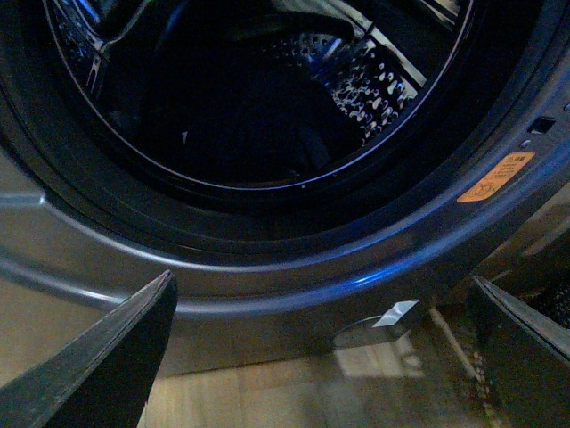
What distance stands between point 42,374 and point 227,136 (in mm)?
505

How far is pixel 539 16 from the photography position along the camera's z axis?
0.782 feet

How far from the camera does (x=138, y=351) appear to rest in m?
0.080

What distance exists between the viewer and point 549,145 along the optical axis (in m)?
0.288

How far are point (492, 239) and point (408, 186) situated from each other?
11.3 cm

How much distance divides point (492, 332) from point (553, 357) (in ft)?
0.059

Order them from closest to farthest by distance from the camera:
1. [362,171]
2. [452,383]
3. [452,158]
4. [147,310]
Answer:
[147,310], [452,158], [362,171], [452,383]

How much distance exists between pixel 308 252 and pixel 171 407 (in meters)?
0.356

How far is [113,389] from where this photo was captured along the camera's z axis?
7.1 centimetres

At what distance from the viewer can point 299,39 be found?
650mm

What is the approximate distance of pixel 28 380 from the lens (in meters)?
0.062

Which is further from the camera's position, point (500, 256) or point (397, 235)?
point (500, 256)

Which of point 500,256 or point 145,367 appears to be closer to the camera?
point 145,367

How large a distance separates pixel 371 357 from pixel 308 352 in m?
0.127

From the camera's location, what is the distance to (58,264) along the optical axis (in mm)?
253

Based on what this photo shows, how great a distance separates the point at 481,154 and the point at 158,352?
0.296 metres

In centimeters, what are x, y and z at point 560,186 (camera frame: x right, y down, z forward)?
(26.1, -3.0, 33.3)

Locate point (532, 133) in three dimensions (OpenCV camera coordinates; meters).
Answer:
(0.192, -0.066, 0.272)

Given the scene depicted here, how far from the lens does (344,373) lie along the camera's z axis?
592mm

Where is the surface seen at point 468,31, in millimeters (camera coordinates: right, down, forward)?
(165, -168, 316)

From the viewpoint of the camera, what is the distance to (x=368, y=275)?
1.201 ft

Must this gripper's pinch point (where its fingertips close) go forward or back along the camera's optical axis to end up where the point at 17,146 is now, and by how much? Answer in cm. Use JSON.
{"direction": "forward", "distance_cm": 8.6}

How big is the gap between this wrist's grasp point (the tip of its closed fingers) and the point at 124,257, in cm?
21.2

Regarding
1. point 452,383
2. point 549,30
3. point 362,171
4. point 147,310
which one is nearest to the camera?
point 147,310

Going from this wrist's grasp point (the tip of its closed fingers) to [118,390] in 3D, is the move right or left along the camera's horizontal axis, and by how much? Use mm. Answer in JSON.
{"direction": "left", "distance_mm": 45}

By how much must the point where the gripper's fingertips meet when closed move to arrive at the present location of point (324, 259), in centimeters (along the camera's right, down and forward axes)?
(2.8, 2.0, 23.6)
